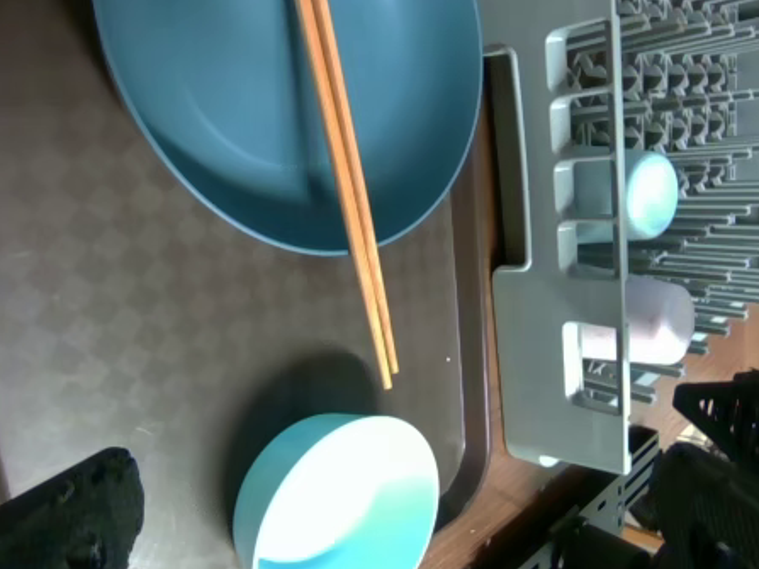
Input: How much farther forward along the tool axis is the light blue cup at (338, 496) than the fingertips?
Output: The light blue cup at (338, 496) lies ahead of the gripper tips, along the gripper axis, by 17 cm.
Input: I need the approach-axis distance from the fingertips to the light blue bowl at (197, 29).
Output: The remaining forward travel before the fingers are even with the light blue bowl at (197, 29) is 20 cm.
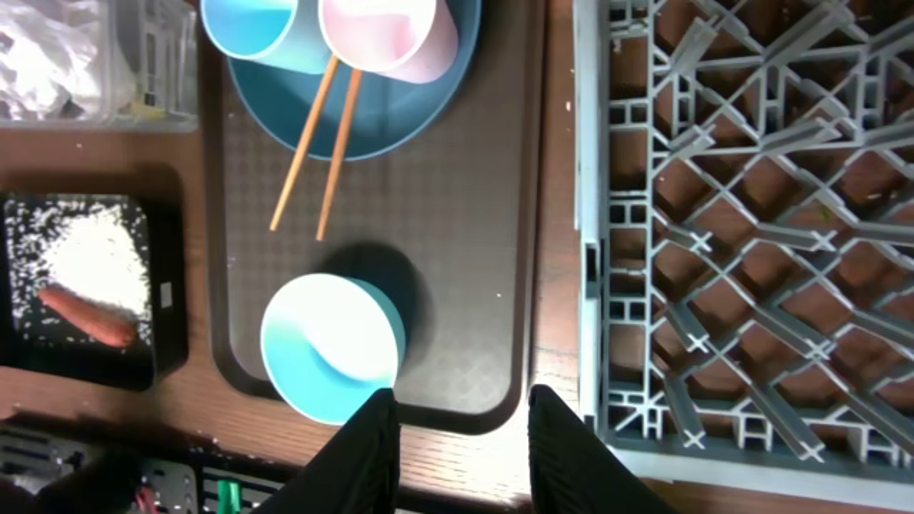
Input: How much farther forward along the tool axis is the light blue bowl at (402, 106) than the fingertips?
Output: The light blue bowl at (402, 106) lies ahead of the gripper tips, along the gripper axis, by 31 cm.
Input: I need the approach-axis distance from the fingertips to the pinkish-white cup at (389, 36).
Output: The remaining forward travel before the fingers are even with the pinkish-white cup at (389, 36) is 29 cm.
